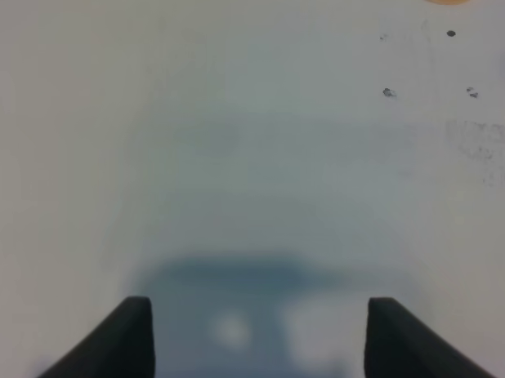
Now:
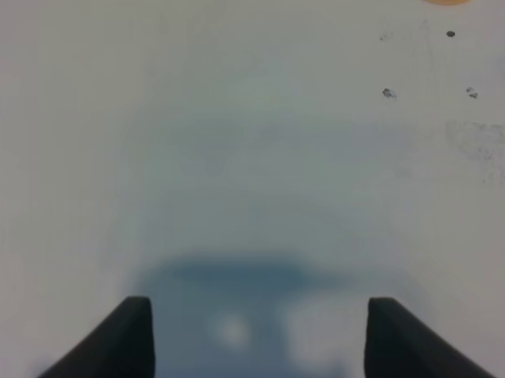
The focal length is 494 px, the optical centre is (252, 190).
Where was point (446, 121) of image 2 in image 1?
[446, 120]
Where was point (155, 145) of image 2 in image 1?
[155, 145]
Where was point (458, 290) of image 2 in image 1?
[458, 290]
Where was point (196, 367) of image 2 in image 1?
[195, 368]
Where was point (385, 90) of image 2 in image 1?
[385, 89]
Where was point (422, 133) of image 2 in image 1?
[422, 133]
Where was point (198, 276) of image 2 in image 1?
[198, 276]
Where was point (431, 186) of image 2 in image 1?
[432, 186]
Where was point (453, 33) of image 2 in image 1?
[454, 33]
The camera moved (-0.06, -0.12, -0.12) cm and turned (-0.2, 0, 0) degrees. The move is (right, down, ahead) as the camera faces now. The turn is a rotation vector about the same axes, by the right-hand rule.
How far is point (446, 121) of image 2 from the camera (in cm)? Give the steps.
Match in image 1: (446, 120)
Lens distortion: small
With the camera's turn undone = (446, 120) rotated by (0.2, 0, 0) degrees = (446, 118)
Parallax in y = 118 - 121 = -3 px, too small to triangulate
Depth by eye ≈ 40.0 cm
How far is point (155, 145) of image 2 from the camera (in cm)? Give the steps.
Match in image 1: (155, 145)
Lens distortion: small
With the camera's turn undone = (155, 145) rotated by (0.2, 0, 0) degrees = (155, 143)
Parallax in y = 143 - 145 = -2 px, too small to triangulate
Depth by eye ≈ 36.6 cm
